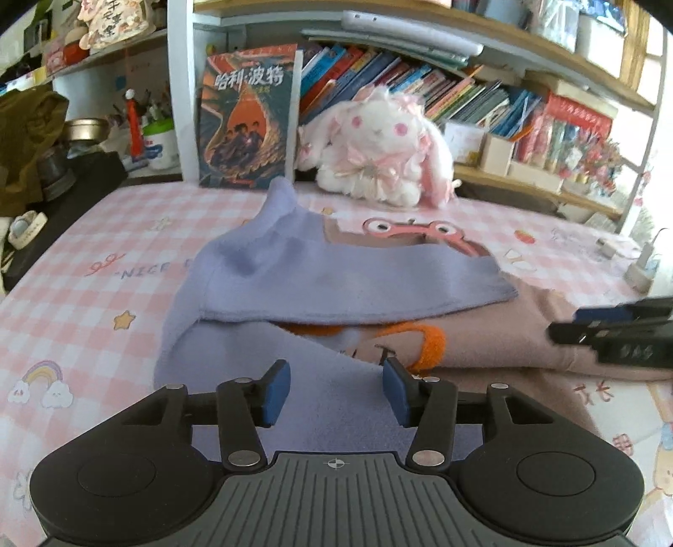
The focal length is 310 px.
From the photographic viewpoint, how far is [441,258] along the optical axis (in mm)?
313

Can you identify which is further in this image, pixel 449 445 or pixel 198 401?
pixel 198 401

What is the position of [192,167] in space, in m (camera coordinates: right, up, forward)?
(-0.259, 0.218, 0.488)

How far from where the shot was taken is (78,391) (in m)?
0.191

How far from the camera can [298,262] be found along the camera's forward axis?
29.8 cm

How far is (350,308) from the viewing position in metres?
0.254

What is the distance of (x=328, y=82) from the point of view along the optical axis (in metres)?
0.450

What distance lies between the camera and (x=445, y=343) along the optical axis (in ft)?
0.694

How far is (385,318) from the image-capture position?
0.245 m

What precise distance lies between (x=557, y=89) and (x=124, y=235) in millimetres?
806

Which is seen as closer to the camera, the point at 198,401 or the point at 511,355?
the point at 198,401

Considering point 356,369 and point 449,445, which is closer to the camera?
point 449,445

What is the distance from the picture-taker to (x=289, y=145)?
0.425 meters

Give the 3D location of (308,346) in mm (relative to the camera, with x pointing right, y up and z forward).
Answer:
(-18, -36, 198)

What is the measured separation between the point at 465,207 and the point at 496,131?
0.649ft

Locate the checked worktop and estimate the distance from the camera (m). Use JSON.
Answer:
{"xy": [105, 236], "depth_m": 0.370}

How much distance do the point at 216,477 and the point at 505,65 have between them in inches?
31.00

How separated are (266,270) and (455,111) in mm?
470
